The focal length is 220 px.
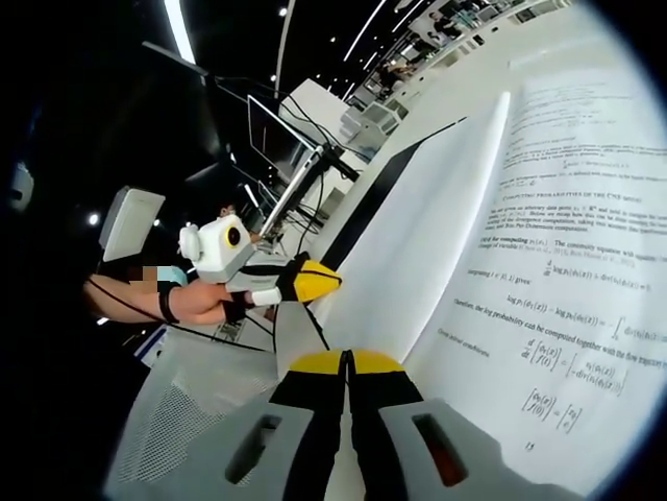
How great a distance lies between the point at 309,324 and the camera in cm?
25.7

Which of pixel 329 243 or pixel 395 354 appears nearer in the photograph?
pixel 395 354

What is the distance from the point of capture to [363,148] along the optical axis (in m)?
3.760

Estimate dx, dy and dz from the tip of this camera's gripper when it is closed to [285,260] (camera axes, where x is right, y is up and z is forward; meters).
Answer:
(-0.076, 0.055, 0.147)

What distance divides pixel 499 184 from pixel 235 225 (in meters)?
0.261

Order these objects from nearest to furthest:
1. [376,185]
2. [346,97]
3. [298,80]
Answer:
[376,185]
[298,80]
[346,97]

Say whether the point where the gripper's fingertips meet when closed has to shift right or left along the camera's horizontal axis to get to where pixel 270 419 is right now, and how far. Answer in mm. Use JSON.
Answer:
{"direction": "left", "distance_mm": 26}

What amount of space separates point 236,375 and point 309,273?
0.588ft

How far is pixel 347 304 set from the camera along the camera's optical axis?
19.5 cm

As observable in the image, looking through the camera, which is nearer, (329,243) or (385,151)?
(329,243)

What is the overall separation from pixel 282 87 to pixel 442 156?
15.865 feet

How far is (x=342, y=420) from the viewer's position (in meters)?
0.112

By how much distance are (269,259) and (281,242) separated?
1.625m

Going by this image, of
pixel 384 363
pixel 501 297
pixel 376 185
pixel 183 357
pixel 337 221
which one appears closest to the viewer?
pixel 501 297

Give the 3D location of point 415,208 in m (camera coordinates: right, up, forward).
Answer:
(0.069, 0.044, 0.196)

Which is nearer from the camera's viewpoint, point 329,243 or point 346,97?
point 329,243

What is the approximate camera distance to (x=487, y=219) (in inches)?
3.98

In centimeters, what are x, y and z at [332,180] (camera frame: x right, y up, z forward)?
(-8.6, 71.6, 200.9)

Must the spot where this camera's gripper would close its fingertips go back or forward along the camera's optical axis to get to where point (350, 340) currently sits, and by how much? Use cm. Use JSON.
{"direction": "forward", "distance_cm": 2.8}

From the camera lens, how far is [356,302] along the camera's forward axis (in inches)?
7.19

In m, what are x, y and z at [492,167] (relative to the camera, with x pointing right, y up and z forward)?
(0.102, 0.060, 0.115)

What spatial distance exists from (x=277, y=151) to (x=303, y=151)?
0.530 ft

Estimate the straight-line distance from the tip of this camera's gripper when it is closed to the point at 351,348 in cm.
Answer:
2.0

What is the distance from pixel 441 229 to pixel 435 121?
0.304 metres

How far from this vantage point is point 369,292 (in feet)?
0.574

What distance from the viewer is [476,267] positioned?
0.303ft

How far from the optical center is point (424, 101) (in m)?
0.516
